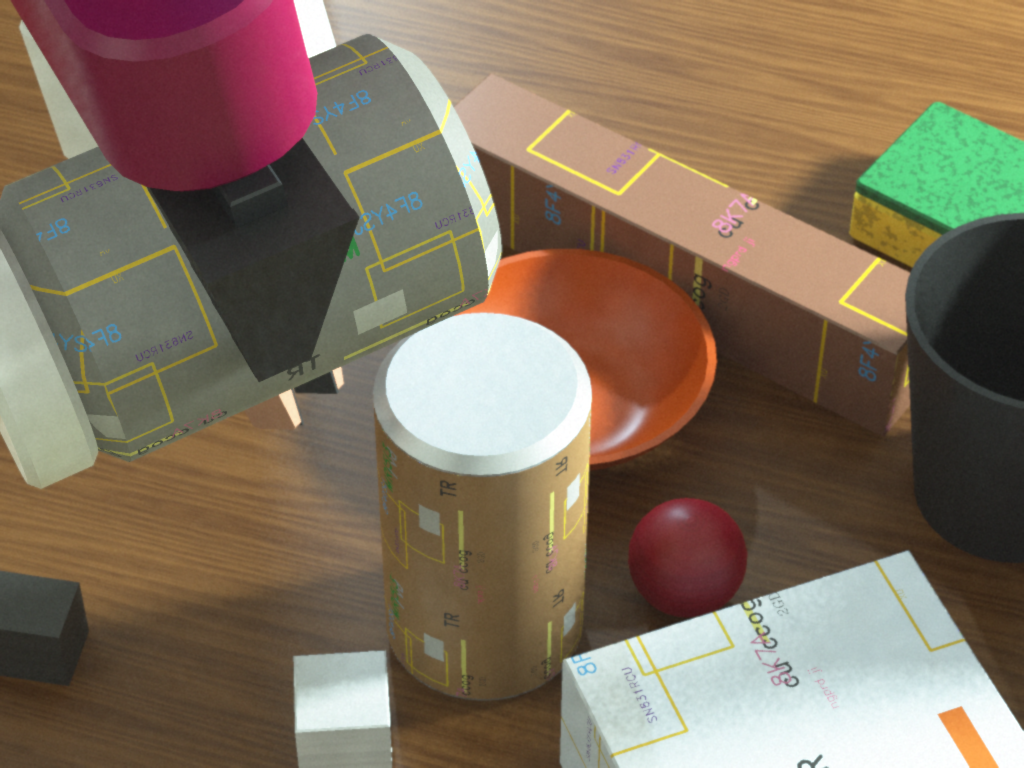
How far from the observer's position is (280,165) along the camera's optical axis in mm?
450

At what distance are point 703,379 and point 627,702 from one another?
0.544 ft

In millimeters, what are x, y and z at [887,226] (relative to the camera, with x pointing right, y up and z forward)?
(142, 60, 971)

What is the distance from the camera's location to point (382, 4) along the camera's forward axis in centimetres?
108.4

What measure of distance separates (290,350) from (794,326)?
1.478 feet

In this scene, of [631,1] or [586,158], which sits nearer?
[586,158]

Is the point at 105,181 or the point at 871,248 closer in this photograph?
the point at 105,181

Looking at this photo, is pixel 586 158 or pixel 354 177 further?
pixel 586 158

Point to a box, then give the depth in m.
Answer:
(705, 245), 0.924 m

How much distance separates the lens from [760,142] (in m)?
1.026

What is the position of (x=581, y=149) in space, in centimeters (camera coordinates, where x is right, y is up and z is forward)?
(2.6, 8.7, 95.8)

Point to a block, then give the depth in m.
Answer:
(342, 710), 0.805 m

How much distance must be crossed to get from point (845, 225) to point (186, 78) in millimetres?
604

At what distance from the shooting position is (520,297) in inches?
37.24

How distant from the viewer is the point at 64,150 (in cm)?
71.2

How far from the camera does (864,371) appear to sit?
35.60 inches

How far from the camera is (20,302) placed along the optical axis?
1.584 feet

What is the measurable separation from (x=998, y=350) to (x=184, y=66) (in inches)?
20.98

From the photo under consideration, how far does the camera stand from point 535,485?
0.764 metres
